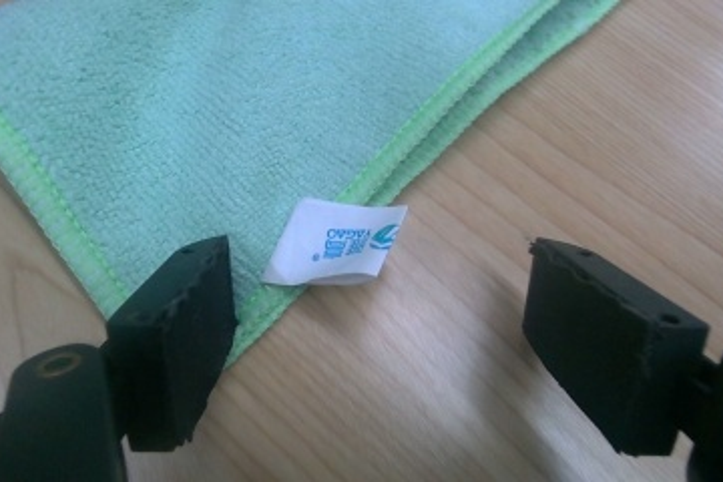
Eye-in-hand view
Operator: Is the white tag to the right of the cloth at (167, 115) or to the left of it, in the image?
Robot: Right
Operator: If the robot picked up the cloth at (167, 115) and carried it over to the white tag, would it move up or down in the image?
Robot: Down
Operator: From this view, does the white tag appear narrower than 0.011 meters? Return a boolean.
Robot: False
